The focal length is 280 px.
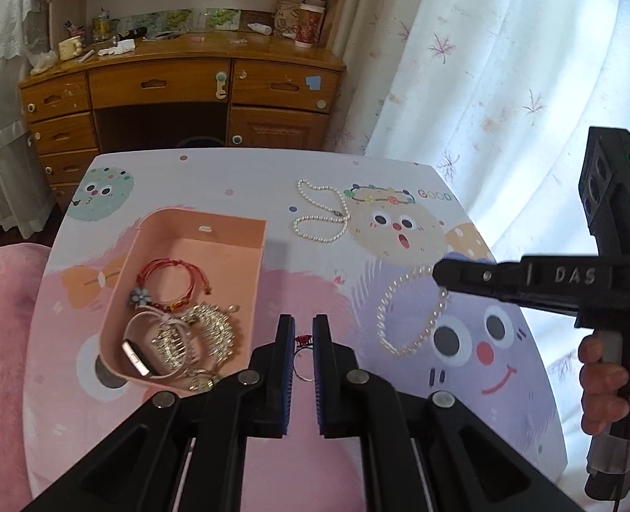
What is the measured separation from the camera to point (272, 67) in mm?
688

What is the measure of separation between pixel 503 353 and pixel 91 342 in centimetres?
49.5

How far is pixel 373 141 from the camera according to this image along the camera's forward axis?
62.1 centimetres

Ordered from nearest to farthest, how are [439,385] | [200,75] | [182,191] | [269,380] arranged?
[269,380]
[439,385]
[182,191]
[200,75]

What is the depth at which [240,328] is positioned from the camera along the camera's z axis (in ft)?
0.836

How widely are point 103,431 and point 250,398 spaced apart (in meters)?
0.226

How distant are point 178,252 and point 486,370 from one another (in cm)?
40.0

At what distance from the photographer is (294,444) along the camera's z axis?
0.667 feet

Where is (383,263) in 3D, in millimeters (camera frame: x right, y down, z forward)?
(87, 9, 351)

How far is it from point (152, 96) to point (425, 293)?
91.1 centimetres

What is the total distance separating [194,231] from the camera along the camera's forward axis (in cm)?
29.0

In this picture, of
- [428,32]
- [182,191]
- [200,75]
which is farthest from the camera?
[200,75]

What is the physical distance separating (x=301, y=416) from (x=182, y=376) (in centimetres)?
11.1

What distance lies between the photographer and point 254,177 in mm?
394

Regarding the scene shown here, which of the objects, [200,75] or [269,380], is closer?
[269,380]

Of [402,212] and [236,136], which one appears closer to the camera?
[402,212]

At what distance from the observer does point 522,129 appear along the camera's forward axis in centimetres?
33.7

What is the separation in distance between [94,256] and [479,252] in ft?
1.848

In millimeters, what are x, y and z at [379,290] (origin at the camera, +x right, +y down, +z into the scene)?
(76, 41, 323)

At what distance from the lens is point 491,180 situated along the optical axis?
1.355 ft

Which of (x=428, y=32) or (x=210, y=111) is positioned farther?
(x=210, y=111)

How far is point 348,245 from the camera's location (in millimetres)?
355

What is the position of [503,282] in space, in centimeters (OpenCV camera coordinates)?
(10.7, 1.6, 13.1)
